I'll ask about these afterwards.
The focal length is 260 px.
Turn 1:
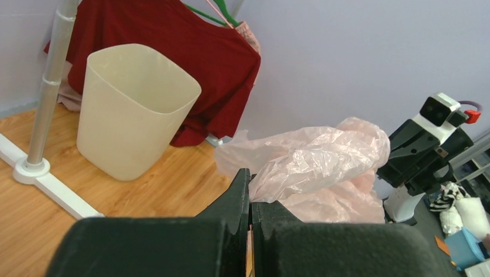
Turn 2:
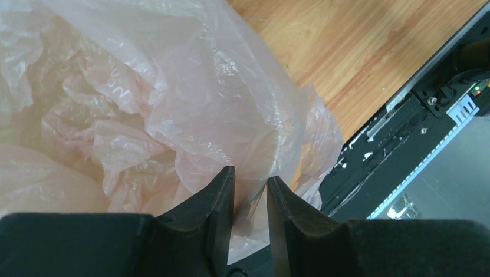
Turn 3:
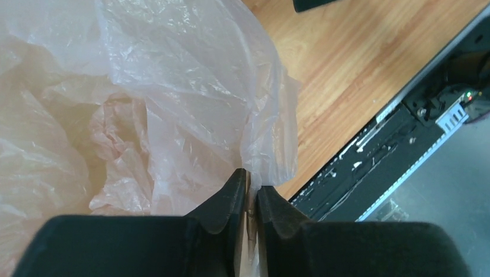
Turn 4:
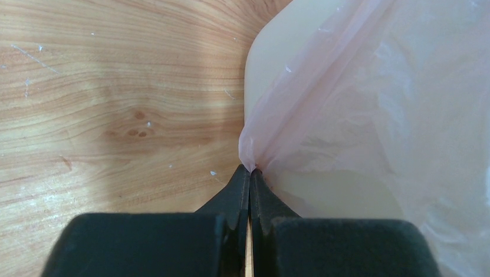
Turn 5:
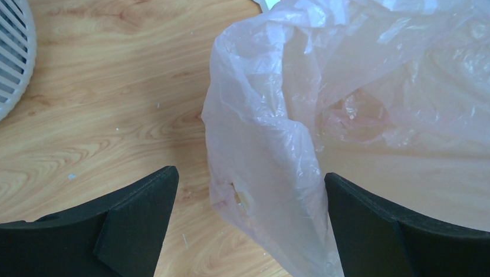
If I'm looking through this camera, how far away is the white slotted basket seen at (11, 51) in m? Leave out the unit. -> 0.264
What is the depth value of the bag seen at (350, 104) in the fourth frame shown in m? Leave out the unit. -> 0.180
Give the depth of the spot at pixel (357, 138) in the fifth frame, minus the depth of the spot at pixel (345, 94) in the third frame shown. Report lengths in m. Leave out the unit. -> -0.089
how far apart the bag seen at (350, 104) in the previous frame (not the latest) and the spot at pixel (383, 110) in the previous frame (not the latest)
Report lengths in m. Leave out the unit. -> 0.025
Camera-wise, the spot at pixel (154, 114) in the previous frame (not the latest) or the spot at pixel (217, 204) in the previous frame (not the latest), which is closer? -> spot at pixel (217, 204) in the previous frame (not the latest)
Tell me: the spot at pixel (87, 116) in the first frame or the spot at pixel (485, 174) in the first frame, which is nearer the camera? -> spot at pixel (87, 116) in the first frame
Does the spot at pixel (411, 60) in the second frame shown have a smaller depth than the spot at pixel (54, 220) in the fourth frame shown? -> No
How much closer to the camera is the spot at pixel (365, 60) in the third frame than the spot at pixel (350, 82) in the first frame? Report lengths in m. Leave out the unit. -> 0.335
